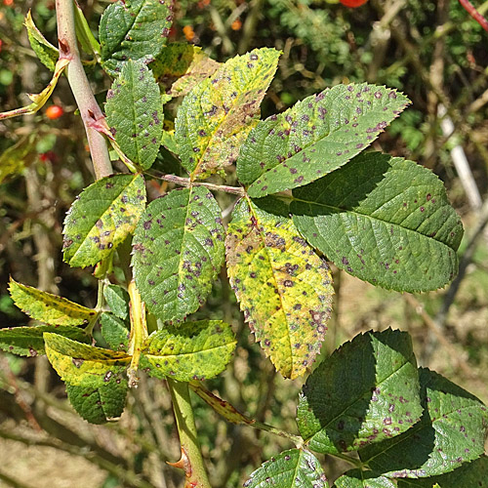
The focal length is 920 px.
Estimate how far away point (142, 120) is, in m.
0.179
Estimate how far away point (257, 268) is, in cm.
17.4
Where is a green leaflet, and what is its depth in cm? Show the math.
Pixel: (278, 284)
Edges: (251, 202), (304, 372)
Apparent size = √((304 − 251)² + (372 − 202)²) = 178 px
Actual size ≈ 3.3 cm
Depth = focal length × actual size ÷ apparent size = 920 × 3.3 ÷ 178 = 17.1 cm
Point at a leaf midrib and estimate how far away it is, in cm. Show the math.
Pixel: (363, 216)
Edges: (291, 200), (453, 249)
Apparent size = √((453 − 291)² + (249 − 200)²) = 169 px
Actual size ≈ 3.3 cm
Depth = focal length × actual size ÷ apparent size = 920 × 3.3 ÷ 169 = 18.0 cm
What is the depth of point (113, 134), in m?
0.177
